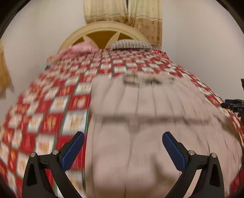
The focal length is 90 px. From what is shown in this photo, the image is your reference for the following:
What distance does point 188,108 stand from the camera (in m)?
0.237

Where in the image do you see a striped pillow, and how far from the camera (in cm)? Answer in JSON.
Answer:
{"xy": [131, 45], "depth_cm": 116.0}

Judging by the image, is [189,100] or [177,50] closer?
[189,100]

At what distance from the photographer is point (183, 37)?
3.865 ft

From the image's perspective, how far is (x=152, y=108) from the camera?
0.248m

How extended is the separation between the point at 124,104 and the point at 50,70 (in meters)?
0.884

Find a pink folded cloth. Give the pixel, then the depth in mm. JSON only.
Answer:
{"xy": [79, 49], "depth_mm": 974}

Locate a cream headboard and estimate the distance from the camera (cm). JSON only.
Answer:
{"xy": [100, 29], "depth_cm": 115.4}

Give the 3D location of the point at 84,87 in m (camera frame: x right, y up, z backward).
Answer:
(-0.168, 0.077, -0.378)

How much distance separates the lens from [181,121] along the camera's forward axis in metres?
0.207

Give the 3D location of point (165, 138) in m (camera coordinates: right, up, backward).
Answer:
(0.048, -0.038, -0.095)

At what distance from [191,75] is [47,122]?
91.9 cm

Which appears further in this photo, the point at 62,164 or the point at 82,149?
the point at 82,149

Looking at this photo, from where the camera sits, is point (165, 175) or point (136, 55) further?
point (136, 55)

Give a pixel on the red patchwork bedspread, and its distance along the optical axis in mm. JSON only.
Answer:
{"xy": [53, 106], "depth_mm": 282}

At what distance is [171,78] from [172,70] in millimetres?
259

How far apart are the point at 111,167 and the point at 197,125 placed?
0.227 m

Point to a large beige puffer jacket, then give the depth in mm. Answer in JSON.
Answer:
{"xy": [152, 121], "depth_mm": 214}

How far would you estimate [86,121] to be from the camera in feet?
0.795

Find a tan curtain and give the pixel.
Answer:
(137, 15)

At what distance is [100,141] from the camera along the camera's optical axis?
181mm

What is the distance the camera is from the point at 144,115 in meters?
0.230

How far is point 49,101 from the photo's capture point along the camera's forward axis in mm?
303
